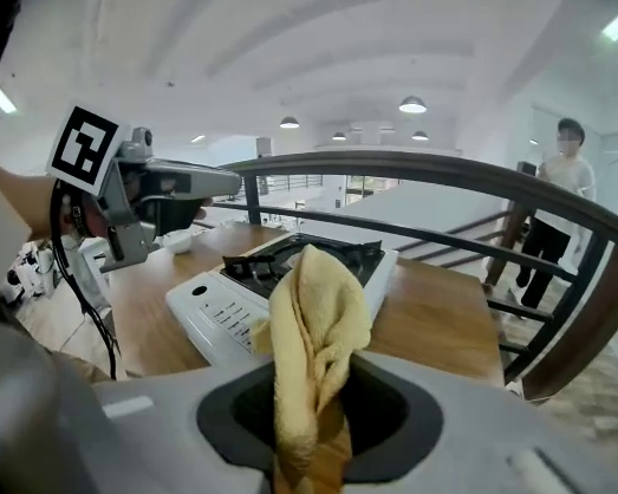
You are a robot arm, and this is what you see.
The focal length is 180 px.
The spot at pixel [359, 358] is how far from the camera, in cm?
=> That's 7.3 cm.
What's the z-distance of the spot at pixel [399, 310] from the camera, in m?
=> Roughly 0.281 m.
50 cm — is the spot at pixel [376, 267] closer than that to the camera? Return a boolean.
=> true
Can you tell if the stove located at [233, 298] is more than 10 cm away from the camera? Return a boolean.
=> true
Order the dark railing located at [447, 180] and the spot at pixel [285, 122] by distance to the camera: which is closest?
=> Closer: the dark railing located at [447, 180]
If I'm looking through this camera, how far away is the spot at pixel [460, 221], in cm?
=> Approximately 145.7 cm.
